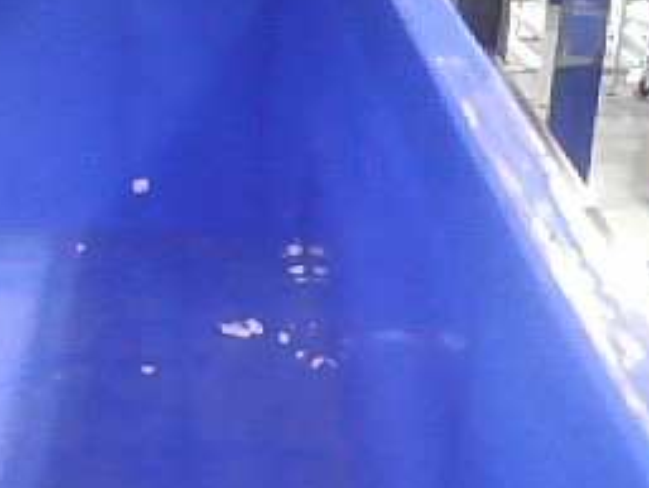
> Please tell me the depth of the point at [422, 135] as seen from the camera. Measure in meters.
0.352 m
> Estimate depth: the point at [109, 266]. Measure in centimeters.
57.4 cm
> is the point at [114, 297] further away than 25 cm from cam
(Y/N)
Y
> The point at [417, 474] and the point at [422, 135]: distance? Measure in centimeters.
9.7 cm
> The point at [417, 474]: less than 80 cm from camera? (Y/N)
Y
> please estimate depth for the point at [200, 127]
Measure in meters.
0.589 m
